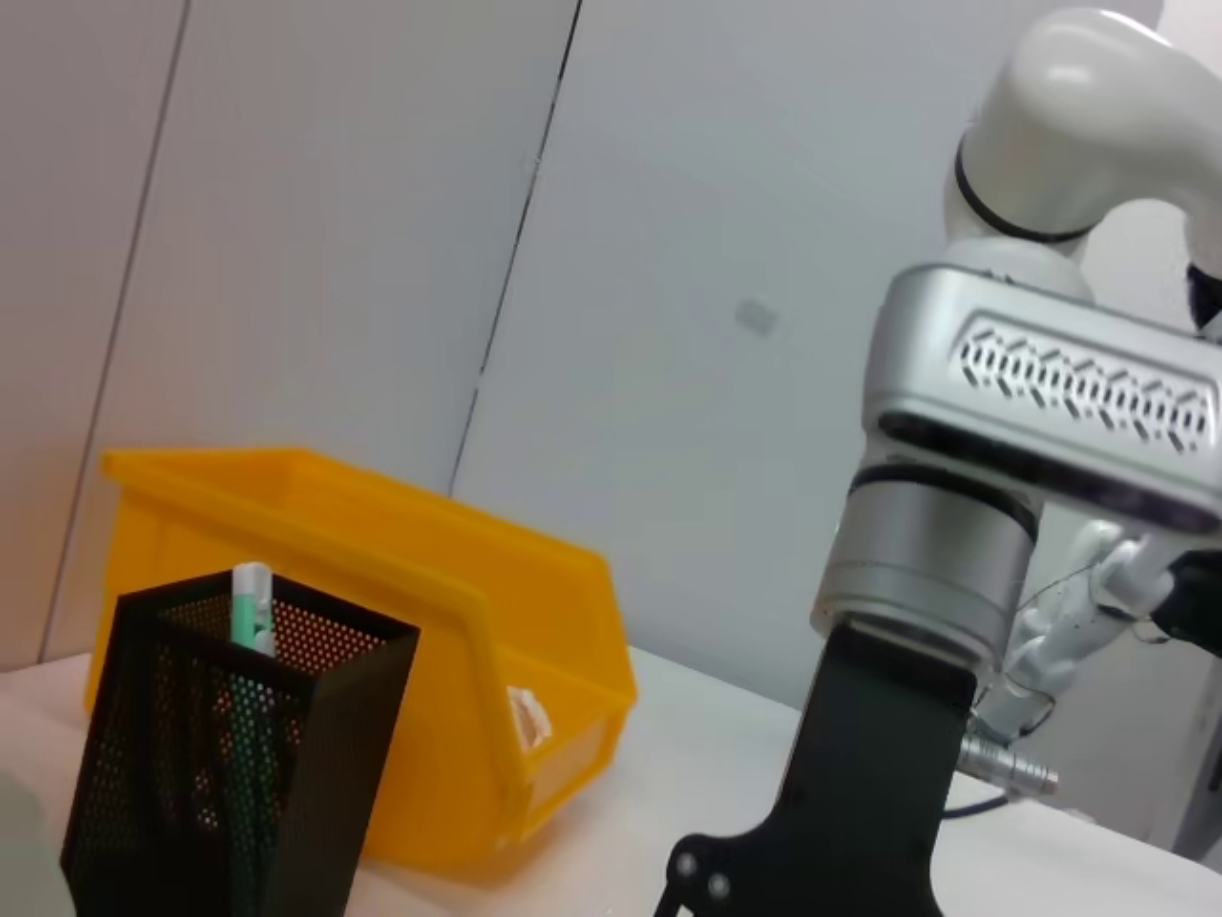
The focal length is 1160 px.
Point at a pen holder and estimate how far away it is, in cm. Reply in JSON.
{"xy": [231, 768], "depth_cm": 35.0}
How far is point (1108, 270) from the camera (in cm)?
231.1
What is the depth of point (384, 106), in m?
0.682
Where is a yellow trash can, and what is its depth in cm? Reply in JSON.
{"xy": [510, 606], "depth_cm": 56.9}
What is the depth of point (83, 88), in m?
0.479
